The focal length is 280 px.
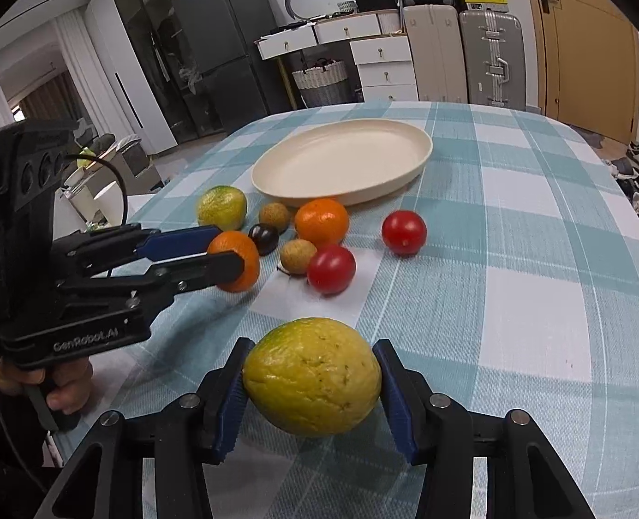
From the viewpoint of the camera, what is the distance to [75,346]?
8.1cm

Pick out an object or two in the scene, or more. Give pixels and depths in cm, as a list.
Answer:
- yellow-green citrus [312, 376]: 8.1 cm

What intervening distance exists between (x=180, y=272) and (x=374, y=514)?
0.149 m

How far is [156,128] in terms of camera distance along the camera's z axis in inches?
100.01

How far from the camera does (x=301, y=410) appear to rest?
7.7 cm

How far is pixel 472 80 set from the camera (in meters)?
1.172

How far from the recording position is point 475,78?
115.2 cm

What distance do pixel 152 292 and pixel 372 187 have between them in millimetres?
170

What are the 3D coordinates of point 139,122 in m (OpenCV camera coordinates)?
(-2.072, -1.633, 2.519)

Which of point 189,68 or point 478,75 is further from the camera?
point 189,68

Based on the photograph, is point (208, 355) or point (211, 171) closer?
point (208, 355)

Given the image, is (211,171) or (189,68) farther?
(189,68)

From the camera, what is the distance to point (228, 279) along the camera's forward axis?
0.156 m

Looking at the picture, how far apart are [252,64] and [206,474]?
2174 mm

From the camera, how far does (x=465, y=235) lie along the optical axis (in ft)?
0.618

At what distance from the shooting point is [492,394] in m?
0.109

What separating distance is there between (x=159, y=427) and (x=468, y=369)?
13.7cm

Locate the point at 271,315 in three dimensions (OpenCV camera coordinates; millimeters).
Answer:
(-32, 37, 182)
